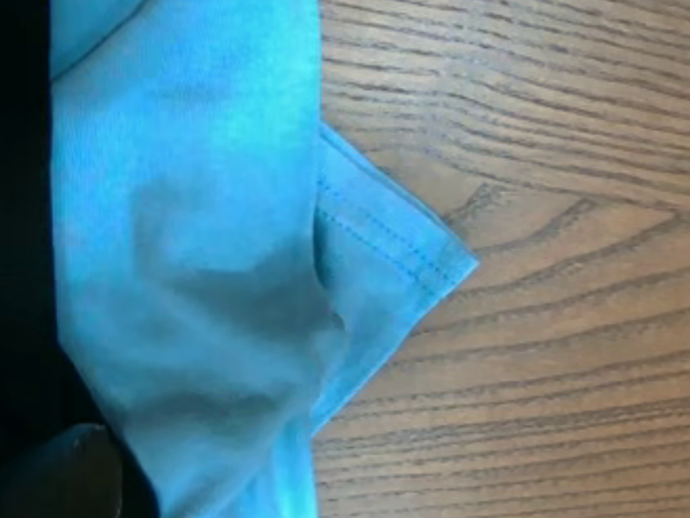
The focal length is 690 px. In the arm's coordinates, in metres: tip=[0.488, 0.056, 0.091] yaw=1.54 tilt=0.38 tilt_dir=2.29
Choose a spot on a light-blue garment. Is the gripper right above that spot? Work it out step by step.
Light-blue garment: pixel (255, 262)
Where the gripper would land: (346, 285)
Offset right in the picture: about -0.022 m
Offset up in the picture: about 0.009 m
Picture right, in the arm's axes = (cos(yaw), sin(yaw)) = (cos(1.54), sin(1.54)) = (0.031, 1.000)
Picture up, in the arm's axes = (-sin(yaw), cos(yaw)) = (-1.000, 0.031)
Move = offset right * picture right + offset up * picture up = -0.022 * (0.031, 1.000) + 0.009 * (-1.000, 0.031) = (-0.010, -0.022) m
New position = tip + move = (0.488, 0.056) + (-0.010, -0.022) = (0.478, 0.034) m
Distance to move = sqrt((-0.010)^2 + (-0.022)^2) = 0.024 m
Lined up (within 0.02 m)? 0.024 >= 0.02, so no
